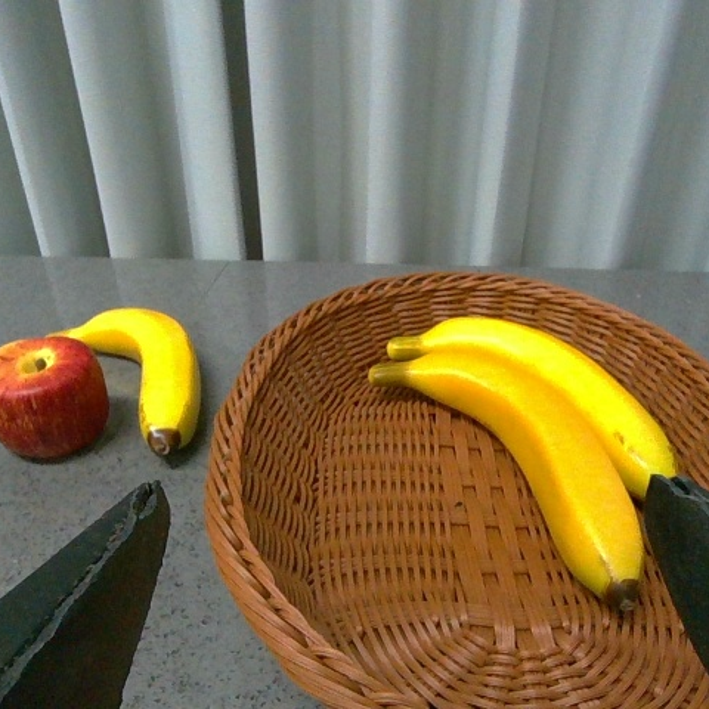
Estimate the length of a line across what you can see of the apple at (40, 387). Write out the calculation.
Actual span: about 7.5 cm
Edges: (25, 340), (63, 455)
Apparent span = sqrt((63 - 25)^2 + (455 - 340)^2) = 121 px
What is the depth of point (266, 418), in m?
0.311
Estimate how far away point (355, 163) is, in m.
0.621
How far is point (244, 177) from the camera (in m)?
0.622
